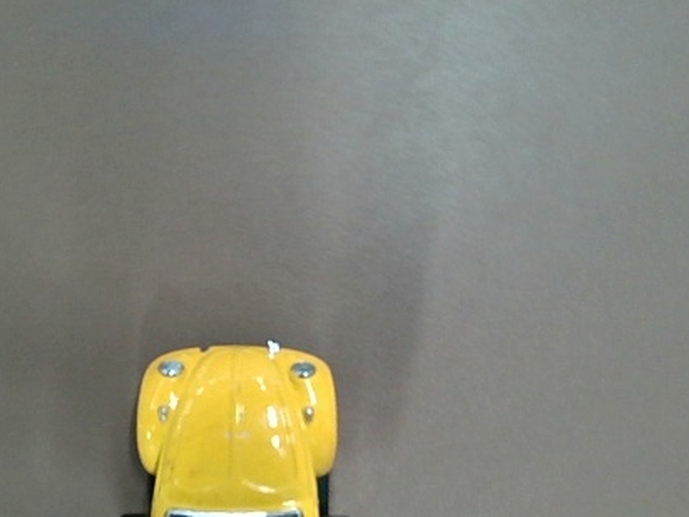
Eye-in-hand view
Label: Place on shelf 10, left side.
- The car near (231, 481) vs the surface at (631, 288), which is nearer the lens?
= car near (231, 481)
- please estimate depth for the surface at (420, 30)
(in centimeters) Just the number.
= 16.4
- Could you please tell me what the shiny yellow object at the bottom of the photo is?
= It is a toy car, seen from above and partly cut off by the photo's edge.
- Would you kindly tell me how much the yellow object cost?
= Sorry, the photo can't tell me that.
- I'd like the distance from the camera to the surface at (169, 32). (in centimeters) Just the number.
= 15.6
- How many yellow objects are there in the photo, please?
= Just one.
- Guess how far the surface at (117, 156) is from the lens. (in centimeters) Just the number.
= 15.4
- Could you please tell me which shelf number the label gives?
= The label gives shelf number 10.
